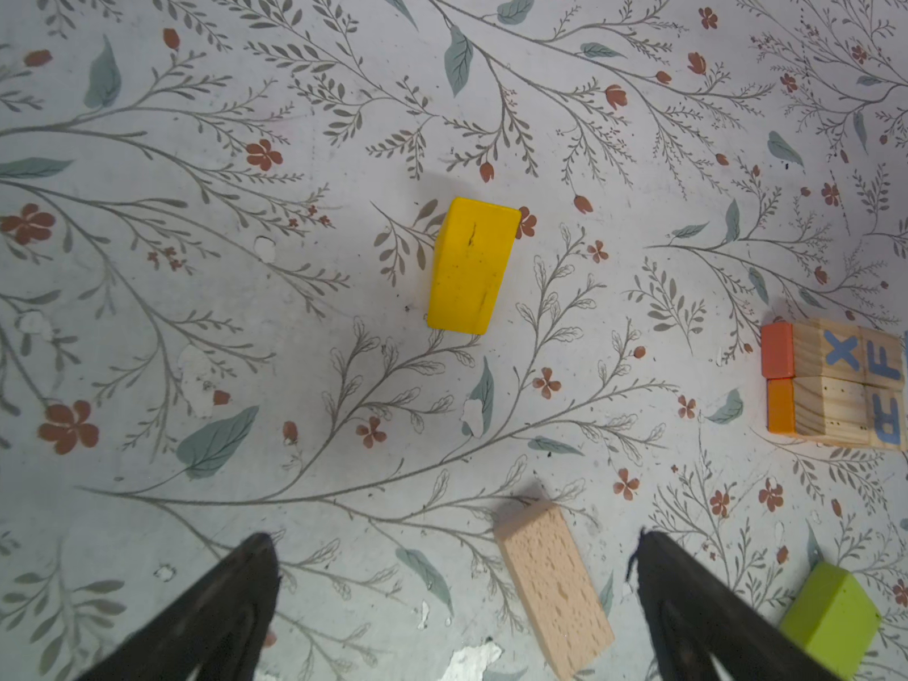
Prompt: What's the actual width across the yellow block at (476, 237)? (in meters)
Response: 0.03 meters

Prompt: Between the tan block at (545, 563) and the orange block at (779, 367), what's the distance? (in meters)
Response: 0.17 meters

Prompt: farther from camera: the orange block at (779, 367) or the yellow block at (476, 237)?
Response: The orange block

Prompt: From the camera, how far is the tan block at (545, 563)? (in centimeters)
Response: 16 centimeters

